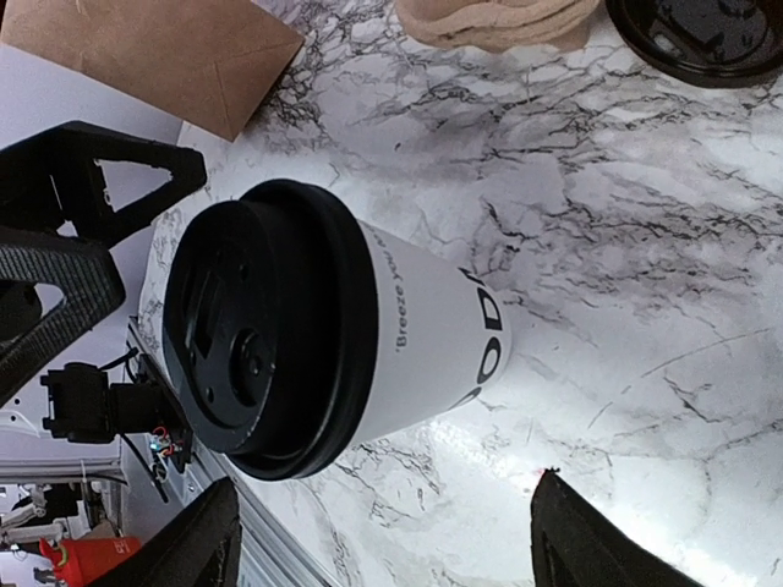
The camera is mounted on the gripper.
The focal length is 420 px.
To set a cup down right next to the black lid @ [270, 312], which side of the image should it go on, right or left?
Left.

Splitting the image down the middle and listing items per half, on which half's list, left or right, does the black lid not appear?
Right.

